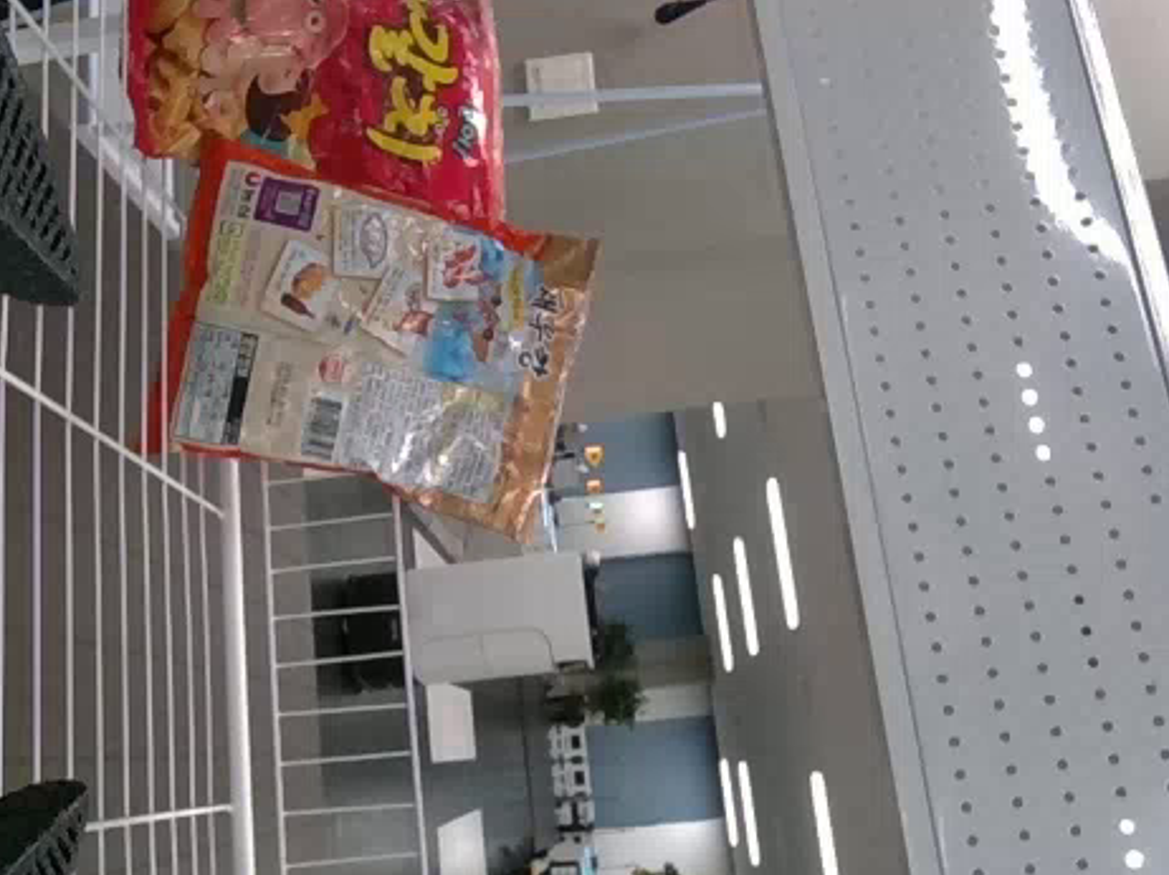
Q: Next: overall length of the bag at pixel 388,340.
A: 8.0 inches
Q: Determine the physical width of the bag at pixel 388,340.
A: 5.6 inches
